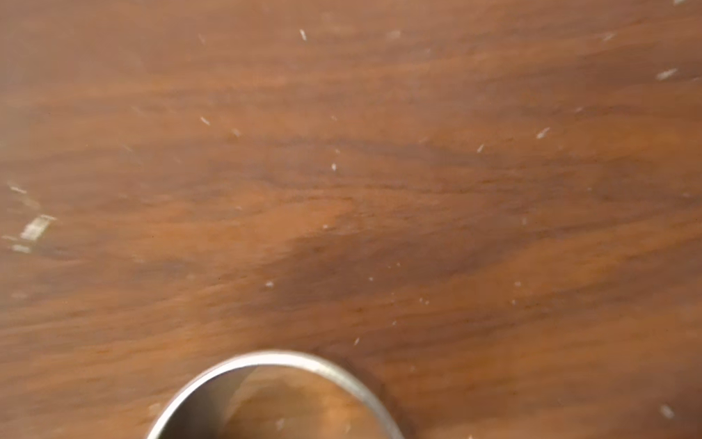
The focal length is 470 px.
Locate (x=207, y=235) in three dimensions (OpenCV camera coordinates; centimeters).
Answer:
(-4.7, 0.6, 16.1)

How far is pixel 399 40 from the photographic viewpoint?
16.4cm

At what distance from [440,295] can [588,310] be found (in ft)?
0.146

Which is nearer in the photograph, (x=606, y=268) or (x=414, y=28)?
(x=606, y=268)

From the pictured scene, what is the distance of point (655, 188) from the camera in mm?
139

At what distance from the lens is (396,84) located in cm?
16.1

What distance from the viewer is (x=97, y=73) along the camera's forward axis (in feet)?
0.595

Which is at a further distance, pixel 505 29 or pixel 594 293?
pixel 505 29

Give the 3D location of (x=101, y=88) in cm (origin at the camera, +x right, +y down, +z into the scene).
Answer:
(-8.9, -4.3, 18.0)

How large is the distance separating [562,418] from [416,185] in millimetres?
80

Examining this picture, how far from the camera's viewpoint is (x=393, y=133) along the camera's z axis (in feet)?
0.516

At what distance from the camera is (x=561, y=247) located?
140 mm

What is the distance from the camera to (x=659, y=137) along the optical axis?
0.142 meters

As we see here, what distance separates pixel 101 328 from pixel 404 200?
109mm

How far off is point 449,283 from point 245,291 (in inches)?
2.61

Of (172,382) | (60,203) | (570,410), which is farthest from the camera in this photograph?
(60,203)

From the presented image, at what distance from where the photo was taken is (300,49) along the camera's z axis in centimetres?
16.9

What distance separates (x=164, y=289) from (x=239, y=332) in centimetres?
3.0

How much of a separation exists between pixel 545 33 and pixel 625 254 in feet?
0.237

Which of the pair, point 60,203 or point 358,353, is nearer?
point 358,353

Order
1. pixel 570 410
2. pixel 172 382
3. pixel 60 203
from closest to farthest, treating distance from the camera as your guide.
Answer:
pixel 570 410, pixel 172 382, pixel 60 203

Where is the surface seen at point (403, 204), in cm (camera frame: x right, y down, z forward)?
(1.8, -0.4, 15.1)

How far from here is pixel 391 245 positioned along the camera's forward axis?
0.490ft
